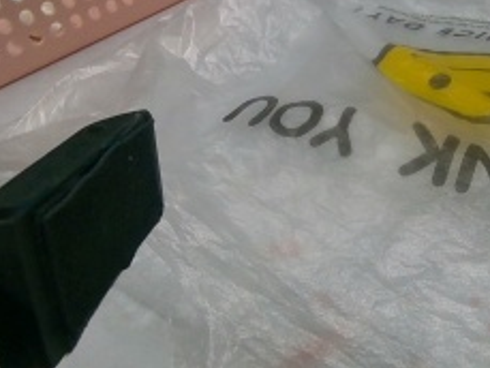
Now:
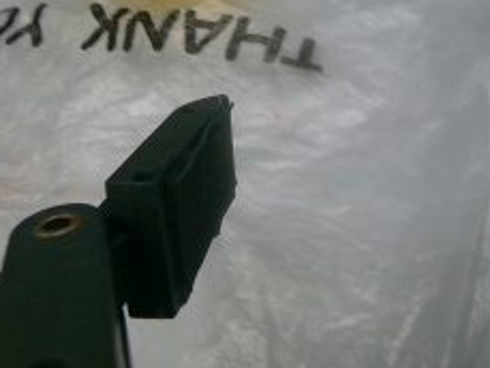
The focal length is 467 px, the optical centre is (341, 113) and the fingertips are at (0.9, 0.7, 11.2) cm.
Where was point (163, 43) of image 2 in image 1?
out of view
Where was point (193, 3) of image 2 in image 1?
out of view
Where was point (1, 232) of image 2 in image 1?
out of view
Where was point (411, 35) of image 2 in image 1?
out of view
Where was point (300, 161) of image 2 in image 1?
out of view
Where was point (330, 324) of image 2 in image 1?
out of view
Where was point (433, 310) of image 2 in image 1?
out of view
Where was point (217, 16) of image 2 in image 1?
out of view
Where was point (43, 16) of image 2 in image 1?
[353, 122]
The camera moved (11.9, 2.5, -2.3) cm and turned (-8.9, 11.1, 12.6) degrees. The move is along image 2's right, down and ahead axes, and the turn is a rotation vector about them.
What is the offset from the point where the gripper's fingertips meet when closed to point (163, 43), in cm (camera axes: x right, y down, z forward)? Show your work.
In image 1: out of view, so can't triangulate
Depth by eye ≈ 22.4 cm
Right of the camera = (x − centre x) × depth ÷ focal length = (163 − 341) × 22.4 ÷ 467 = -8.5 cm
Down from the camera = (y − centre y) × depth ÷ focal length = (43 − 113) × 22.4 ÷ 467 = -3.4 cm
Offset = (right, down, depth) − fingertips = (-8.5, -3.4, 22.4) − (0.9, 0.7, 11.2) = (-9.4, -4.1, 11.2) cm
Would the fingertips close on that exact spot? no
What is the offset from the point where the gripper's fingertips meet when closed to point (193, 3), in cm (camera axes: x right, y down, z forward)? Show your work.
In image 1: out of view, so can't triangulate
Depth by eye ≈ 23.9 cm
Right of the camera = (x − centre x) × depth ÷ focal length = (193 − 341) × 23.9 ÷ 467 = -7.6 cm
Down from the camera = (y − centre y) × depth ÷ focal length = (3 − 113) × 23.9 ÷ 467 = -5.6 cm
Offset = (right, down, depth) − fingertips = (-7.6, -5.6, 23.9) − (0.9, 0.7, 11.2) = (-8.5, -6.3, 12.7) cm
Would the fingertips close on that exact spot? no
